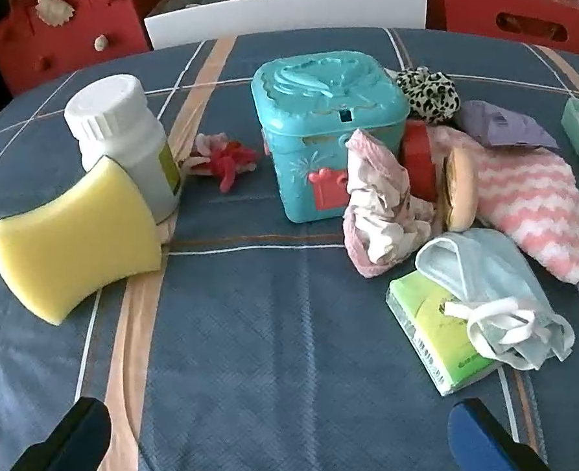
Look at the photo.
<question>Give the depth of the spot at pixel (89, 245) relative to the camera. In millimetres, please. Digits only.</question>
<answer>206</answer>
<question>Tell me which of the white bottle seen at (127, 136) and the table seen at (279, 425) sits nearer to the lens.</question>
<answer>table</answer>
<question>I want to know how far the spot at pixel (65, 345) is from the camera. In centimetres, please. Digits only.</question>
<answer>21.4</answer>
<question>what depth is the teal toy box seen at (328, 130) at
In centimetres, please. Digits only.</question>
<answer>19.6</answer>
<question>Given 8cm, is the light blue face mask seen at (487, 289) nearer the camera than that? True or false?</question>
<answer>False.</answer>
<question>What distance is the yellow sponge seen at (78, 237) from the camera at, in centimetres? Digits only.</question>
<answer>20.1</answer>
